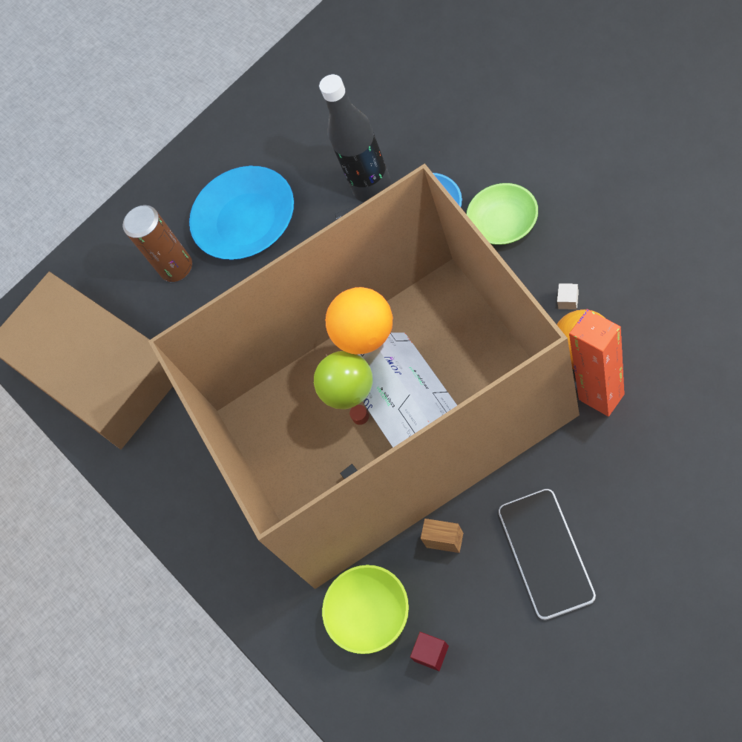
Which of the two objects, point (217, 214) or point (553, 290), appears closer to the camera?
point (553, 290)

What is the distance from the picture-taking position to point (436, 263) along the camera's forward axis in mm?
1481

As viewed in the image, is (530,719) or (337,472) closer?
(530,719)

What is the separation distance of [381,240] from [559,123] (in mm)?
371

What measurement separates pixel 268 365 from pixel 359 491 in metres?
0.332

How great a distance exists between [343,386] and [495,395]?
21.4 centimetres

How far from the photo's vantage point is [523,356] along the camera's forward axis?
1.405m

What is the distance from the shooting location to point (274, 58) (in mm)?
1736

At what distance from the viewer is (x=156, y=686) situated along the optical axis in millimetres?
2223

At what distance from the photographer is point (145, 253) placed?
151.7cm

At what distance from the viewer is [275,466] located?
4.664 ft

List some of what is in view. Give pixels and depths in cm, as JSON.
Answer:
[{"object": "can", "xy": [157, 243], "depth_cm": 150.0}, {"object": "box", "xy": [84, 359], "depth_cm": 148.9}]

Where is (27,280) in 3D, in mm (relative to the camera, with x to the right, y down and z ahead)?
(-535, -140, 1659)

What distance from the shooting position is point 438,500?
132.8 cm

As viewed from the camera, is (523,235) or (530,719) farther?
(523,235)

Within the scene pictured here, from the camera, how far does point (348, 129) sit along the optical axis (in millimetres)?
1431

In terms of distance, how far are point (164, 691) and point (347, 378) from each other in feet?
3.906

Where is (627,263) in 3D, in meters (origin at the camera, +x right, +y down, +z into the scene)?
(0.344, -0.145, 1.431)
